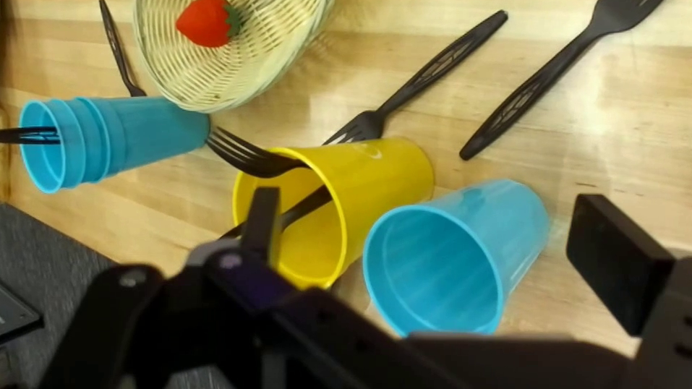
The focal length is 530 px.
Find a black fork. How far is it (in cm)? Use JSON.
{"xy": [579, 43], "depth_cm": 30.8}
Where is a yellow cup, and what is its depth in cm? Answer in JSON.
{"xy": [384, 181], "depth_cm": 32.4}
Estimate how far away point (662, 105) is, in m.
0.289
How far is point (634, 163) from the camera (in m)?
0.303
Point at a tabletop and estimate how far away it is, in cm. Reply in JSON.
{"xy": [684, 131], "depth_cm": 28.5}
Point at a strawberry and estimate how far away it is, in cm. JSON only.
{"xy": [204, 22], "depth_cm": 44.7}
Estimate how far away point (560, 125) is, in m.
0.324
